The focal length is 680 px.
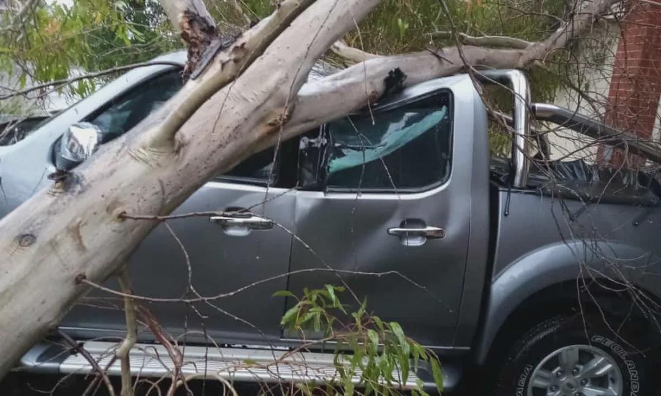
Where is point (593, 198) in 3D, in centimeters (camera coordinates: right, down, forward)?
(130, 0, 335)

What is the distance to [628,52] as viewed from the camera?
4.80 metres

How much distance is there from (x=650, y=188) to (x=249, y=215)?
2.09 metres

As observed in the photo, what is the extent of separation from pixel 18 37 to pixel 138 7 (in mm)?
3435

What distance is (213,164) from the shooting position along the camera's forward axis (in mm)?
1950

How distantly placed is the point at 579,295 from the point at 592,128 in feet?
2.83

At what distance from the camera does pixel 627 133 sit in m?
3.25

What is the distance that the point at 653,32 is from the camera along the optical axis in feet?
16.8

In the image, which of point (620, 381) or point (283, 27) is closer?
point (283, 27)

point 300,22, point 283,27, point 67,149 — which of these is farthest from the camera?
point 67,149

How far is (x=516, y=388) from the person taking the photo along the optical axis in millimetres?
3418

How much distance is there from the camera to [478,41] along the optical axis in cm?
450

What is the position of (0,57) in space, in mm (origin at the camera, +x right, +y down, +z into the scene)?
(-1946, -829, 3994)

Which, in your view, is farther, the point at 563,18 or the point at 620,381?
the point at 563,18

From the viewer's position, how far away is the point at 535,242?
10.9 feet

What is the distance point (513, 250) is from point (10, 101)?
98.7 inches

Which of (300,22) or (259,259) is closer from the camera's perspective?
(300,22)

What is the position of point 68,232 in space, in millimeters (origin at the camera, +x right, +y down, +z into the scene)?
(-674, 88, 1746)

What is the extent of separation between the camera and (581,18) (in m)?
4.26

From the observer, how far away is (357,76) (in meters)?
2.96

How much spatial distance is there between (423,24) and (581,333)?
3.05 meters

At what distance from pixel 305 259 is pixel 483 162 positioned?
98 cm

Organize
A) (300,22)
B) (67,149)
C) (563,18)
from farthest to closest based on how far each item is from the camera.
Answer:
(563,18), (67,149), (300,22)
